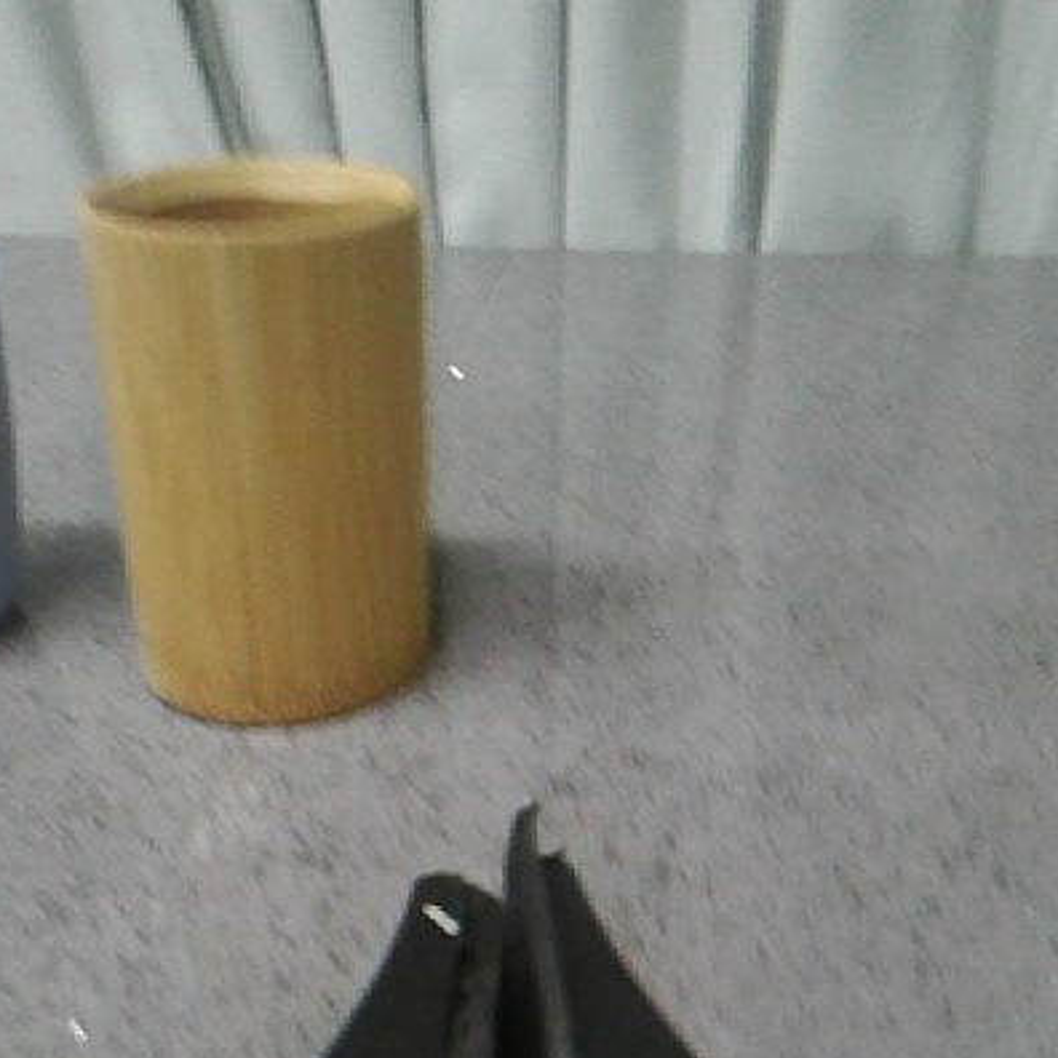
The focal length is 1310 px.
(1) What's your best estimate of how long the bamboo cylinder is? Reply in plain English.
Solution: About 146 millimeters, I think.
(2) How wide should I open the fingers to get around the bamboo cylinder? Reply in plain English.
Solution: It measures about 75 millimeters.
